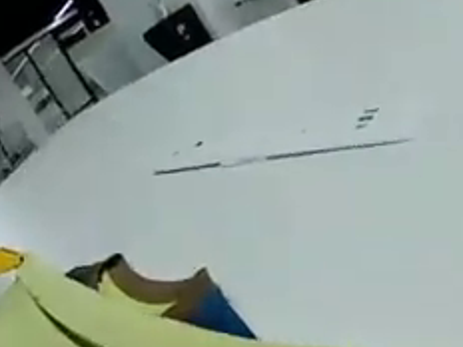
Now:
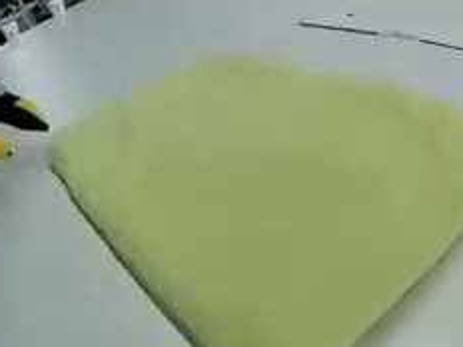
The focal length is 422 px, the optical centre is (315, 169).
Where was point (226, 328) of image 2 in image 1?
out of view
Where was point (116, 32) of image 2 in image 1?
[19, 220]
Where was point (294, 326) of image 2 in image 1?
out of view
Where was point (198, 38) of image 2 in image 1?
[71, 220]
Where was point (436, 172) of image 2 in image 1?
out of view
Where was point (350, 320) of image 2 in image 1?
out of view
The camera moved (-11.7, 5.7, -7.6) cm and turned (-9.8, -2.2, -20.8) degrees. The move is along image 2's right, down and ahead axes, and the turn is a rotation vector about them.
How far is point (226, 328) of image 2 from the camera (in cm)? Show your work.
Match in image 1: out of view, so can't triangulate
Estimated depth ≈ 17.5 cm
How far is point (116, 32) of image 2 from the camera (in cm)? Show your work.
Match in image 1: (19, 220)
Lens distortion: too large to triangulate
Estimated depth ≈ 72.9 cm
